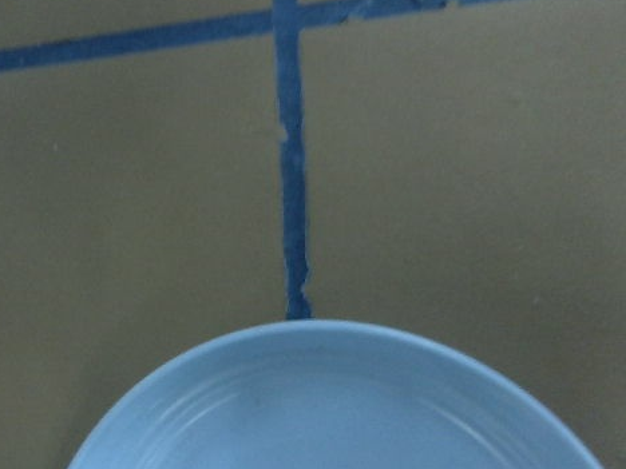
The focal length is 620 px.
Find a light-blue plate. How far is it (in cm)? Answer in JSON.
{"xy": [296, 437], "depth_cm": 22.1}
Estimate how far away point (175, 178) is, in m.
0.243
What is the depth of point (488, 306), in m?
0.214
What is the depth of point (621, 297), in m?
0.206
